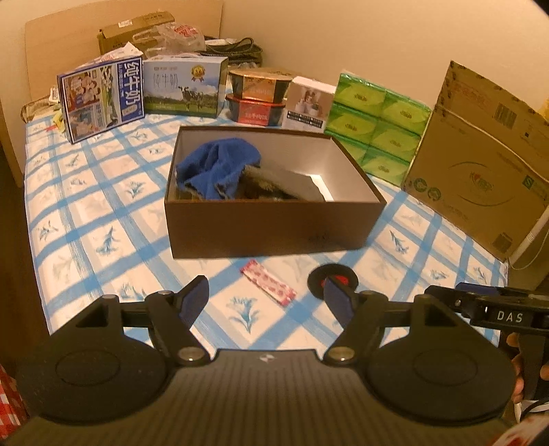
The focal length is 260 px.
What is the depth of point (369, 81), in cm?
57.2
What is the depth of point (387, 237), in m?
0.50
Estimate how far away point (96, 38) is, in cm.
88.9
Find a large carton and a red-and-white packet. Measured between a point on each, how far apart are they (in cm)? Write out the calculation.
Large carton: at (479, 167), depth ≈ 46.6 cm
Red-and-white packet: at (283, 293), depth ≈ 37.1 cm
Gap in the image plane ≈ 56.0 cm
Depth gap = 46.6 − 37.1 = 9.5 cm
Straight-line distance = √(gap in the image plane² + depth gap²) = √(56.0² + 9.5²) = 56.8 cm
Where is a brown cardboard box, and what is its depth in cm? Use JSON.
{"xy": [227, 228], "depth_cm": 35.8}
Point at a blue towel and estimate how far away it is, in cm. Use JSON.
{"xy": [212, 171], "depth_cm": 45.2}
